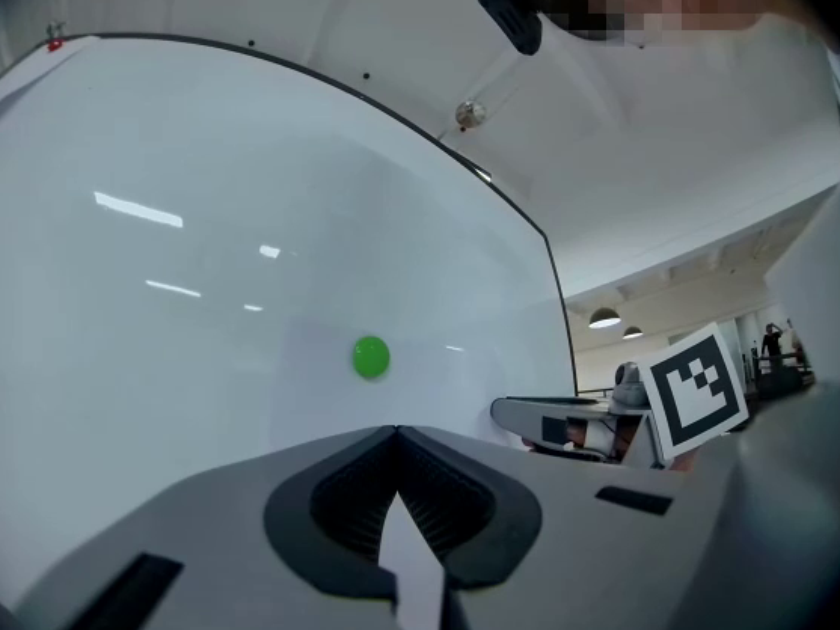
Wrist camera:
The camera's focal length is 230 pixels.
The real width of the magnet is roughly 3.0 cm.
